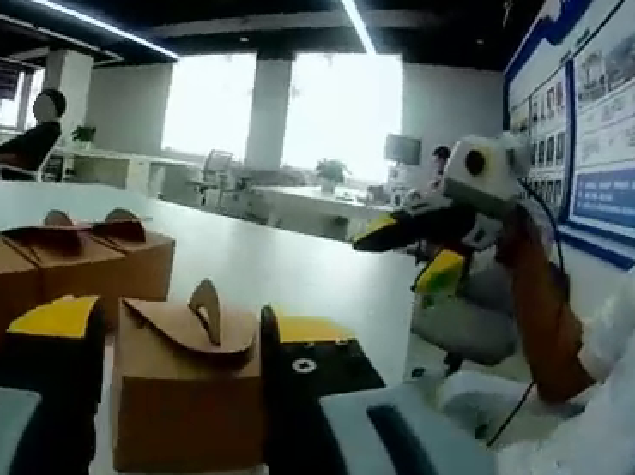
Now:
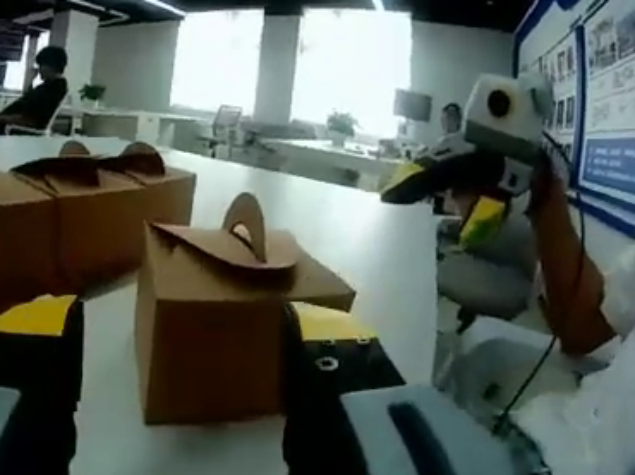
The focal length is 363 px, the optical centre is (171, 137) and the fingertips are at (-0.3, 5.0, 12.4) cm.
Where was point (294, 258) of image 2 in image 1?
[246, 341]
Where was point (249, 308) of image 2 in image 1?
[204, 385]
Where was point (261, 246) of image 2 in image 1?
[216, 331]
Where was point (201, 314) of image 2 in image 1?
[161, 390]
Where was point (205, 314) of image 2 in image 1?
[164, 390]
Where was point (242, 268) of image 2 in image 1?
[197, 352]
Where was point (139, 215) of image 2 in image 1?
[118, 284]
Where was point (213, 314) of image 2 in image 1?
[172, 390]
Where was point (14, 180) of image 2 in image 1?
[2, 245]
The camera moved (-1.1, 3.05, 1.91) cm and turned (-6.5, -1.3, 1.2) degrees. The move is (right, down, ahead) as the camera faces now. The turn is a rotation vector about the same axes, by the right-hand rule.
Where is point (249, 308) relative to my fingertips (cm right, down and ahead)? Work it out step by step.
In image 1: (204, 385)
Lens distortion: large, but it has little effect on this depth
Corrected for the turn = (204, 385) rotated by (6.5, 1.3, -1.2) degrees = (214, 328)
Shift in x = 214 - 249 = -35 px
Pixels from centre = 214 - 171 = 43 px
Depth = (focal length · move right - pixels from centre · move ahead) / shift = (363 · (-1.1) - 43 · 1.91) / (-35) = (-399.3 - 82.13) / (-35) = -481.43 / (-35) = 13.8 cm
Right of the camera ≈ 3.3 cm
Down from the camera ≈ 7.2 cm
From the fingertips = (right, down, depth) - fingertips = (3.3, 7.2, 13.8) - (-0.3, 5.0, 12.4) = (3.6, 2.2, 1.4) cm
Between the fingers? no
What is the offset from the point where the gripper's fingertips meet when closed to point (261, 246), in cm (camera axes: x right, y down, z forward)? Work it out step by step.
In image 1: (216, 331)
Lens distortion: too large to triangulate
Estimated depth ≈ 16.8 cm
Right of the camera ≈ 4.4 cm
Down from the camera ≈ 5.3 cm
From the fingertips = (right, down, depth) - fingertips = (4.4, 5.3, 16.8) - (-0.3, 5.0, 12.4) = (4.7, 0.3, 4.4) cm
Between the fingers? no
